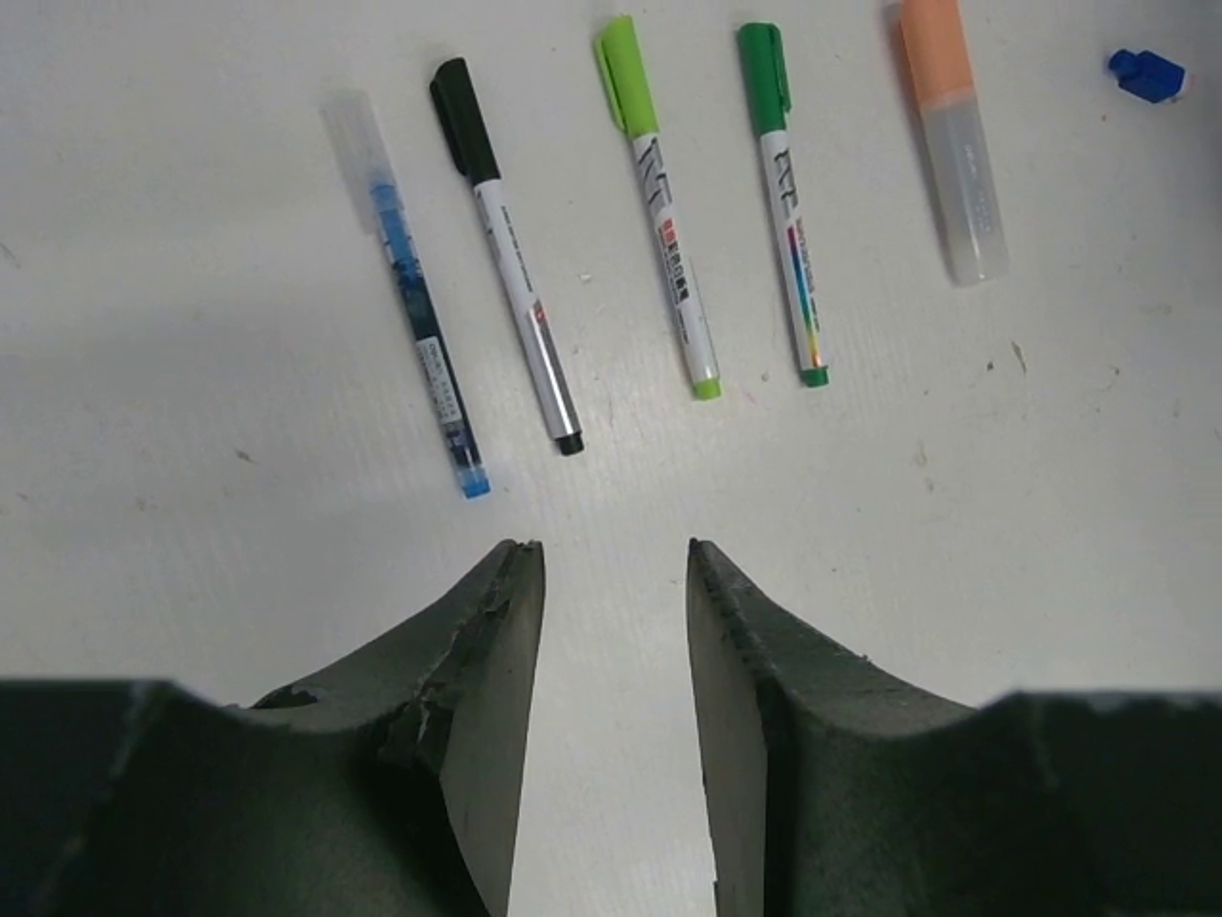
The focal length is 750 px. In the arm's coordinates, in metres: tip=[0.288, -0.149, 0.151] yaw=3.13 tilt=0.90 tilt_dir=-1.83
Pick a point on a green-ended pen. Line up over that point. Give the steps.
Green-ended pen: at (757, 37)
Going straight down, the gripper lands at: (511, 511)
Offset right in the image ≈ 0.089 m
Offset up in the image ≈ 0.178 m
Image right, in the arm's axes = (cos(yaw), sin(yaw)) = (cos(3.13), sin(3.13)) = (-1.000, 0.012)
Image up, in the arm's axes = (-sin(yaw), cos(yaw)) = (-0.012, -1.000)
Move = offset right · image right + offset up · image up = 0.089 · (-1.000, 0.012) + 0.178 · (-0.012, -1.000) = (-0.091, -0.177) m
Target = tip + move = (0.288, -0.149) + (-0.091, -0.177) = (0.197, -0.326) m
Distance to move = √((-0.091)² + (-0.177)²) = 0.199 m
Lined up before the move (within 0.02 m)? 0.199 ≥ 0.02, so no
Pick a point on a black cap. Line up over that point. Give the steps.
Black cap: at (451, 90)
Going straight down, the gripper lands at: (511, 511)
Offset right in the image ≈ -0.024 m
Offset up in the image ≈ 0.144 m
Image right, in the arm's axes = (cos(yaw), sin(yaw)) = (cos(3.13), sin(3.13)) = (-1.000, 0.012)
Image up, in the arm's axes = (-sin(yaw), cos(yaw)) = (-0.012, -1.000)
Move = offset right · image right + offset up · image up = -0.024 · (-1.000, 0.012) + 0.144 · (-0.012, -1.000) = (0.022, -0.144) m
Target = tip + move = (0.288, -0.149) + (0.022, -0.144) = (0.310, -0.293) m
Distance to move = √(0.022² + (-0.144)²) = 0.146 m
Lined up before the move (within 0.02 m)? 0.146 ≥ 0.02, so no
